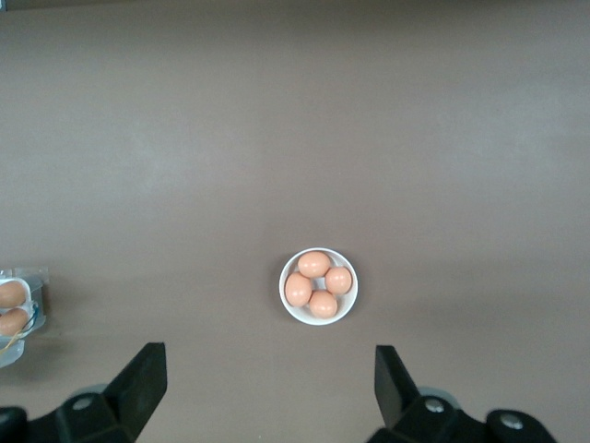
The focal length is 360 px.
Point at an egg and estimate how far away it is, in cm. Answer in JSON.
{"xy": [323, 302], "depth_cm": 53.5}
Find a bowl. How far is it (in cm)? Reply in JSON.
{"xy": [345, 300], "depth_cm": 55.9}
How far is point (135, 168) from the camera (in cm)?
58.4
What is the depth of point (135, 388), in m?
0.121
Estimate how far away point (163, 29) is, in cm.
56.5
